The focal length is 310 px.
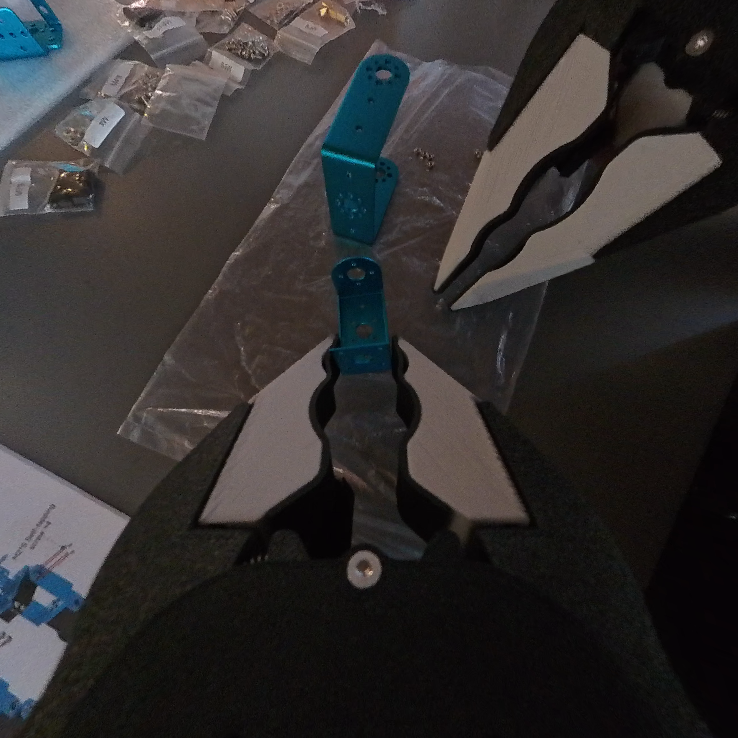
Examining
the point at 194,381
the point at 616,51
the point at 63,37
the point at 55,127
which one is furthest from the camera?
the point at 63,37

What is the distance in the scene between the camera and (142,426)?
6.14 inches

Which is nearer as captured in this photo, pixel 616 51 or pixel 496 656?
pixel 496 656

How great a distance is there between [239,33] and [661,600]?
42.5 centimetres

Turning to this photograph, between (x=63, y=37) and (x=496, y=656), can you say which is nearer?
(x=496, y=656)

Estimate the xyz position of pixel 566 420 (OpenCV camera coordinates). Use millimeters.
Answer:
(103, 27, 161)

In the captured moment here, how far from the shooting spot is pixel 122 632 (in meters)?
0.047

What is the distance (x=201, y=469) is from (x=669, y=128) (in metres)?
0.175

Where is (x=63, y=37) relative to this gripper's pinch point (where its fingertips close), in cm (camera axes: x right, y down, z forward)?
(-22.0, -22.4, 7.0)

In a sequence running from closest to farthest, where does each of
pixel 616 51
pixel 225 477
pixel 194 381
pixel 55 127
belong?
pixel 225 477, pixel 616 51, pixel 194 381, pixel 55 127

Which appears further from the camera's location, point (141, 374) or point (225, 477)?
point (141, 374)

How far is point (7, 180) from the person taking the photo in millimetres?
190

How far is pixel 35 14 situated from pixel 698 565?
1.742 feet

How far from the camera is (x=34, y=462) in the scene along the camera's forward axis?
150 mm

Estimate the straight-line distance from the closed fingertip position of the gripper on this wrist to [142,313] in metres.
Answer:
0.129

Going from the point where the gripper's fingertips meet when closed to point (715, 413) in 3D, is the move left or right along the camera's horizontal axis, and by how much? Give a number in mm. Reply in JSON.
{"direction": "right", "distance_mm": 182}

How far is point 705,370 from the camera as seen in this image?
0.169m

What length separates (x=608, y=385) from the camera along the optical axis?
0.544ft

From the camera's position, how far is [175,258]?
182 mm

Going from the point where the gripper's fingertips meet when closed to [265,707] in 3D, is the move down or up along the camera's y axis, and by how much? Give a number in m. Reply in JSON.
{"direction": "down", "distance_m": 0.056}

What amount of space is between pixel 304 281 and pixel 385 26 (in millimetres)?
226

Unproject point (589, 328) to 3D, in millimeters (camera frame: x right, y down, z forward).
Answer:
(124, -23, 175)

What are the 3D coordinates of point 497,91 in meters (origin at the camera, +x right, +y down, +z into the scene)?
(0.092, -0.199, 0.222)

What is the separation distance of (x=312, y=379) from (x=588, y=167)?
236 millimetres

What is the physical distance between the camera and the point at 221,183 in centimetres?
19.6

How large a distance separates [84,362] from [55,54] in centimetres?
23.5

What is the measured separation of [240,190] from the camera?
19.5cm
